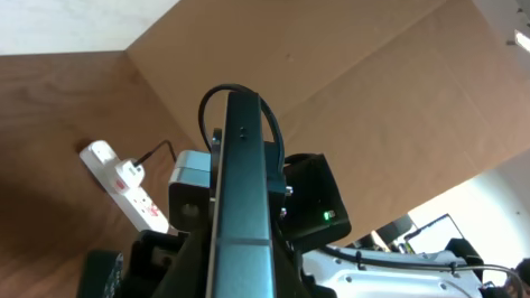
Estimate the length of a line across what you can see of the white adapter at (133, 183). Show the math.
Real size ≈ 6.2 cm
Edge pixels: (115, 199), (143, 175)
Size in the image = √((143 − 115)² + (199 − 175)²) = 37 px
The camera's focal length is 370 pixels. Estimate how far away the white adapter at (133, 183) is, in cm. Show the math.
Distance = focal length × real size ÷ size in the image = 370 × 6.2 ÷ 37 = 62.0 cm
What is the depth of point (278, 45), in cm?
92.7
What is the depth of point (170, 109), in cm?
104.1
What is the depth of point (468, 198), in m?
3.50
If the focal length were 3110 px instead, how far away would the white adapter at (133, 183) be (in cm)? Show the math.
Distance = focal length × real size ÷ size in the image = 3110 × 6.2 ÷ 37 = 521.1 cm
